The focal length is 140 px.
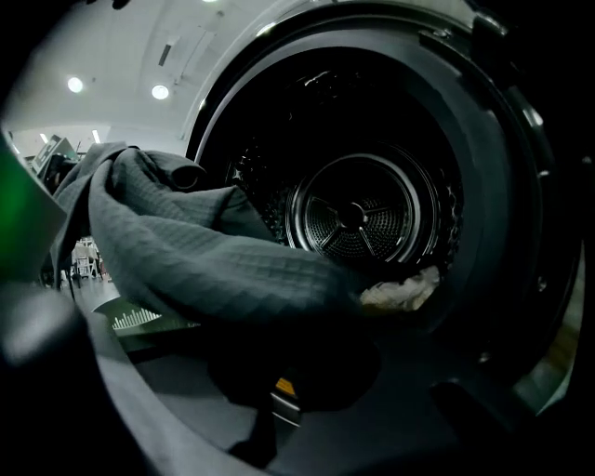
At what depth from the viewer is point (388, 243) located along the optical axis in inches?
17.29

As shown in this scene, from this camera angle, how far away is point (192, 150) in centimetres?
22.3

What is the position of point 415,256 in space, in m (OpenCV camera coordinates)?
(0.371, 0.062, 0.357)

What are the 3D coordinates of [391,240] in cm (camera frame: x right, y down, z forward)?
(33.2, 1.4, 43.1)

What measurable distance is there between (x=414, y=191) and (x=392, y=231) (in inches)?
5.83

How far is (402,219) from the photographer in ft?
1.333

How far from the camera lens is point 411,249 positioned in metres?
0.370

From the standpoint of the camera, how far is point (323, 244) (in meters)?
0.594

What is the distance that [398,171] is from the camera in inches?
14.93

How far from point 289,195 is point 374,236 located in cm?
40.3

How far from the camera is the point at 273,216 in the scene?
2.009 feet

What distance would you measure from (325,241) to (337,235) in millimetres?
60

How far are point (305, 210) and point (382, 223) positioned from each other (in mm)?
335

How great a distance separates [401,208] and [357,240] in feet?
0.634

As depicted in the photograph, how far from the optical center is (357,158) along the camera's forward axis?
18.30 inches

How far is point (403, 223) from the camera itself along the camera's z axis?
404mm

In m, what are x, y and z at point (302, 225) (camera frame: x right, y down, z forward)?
(0.029, -0.051, 0.647)
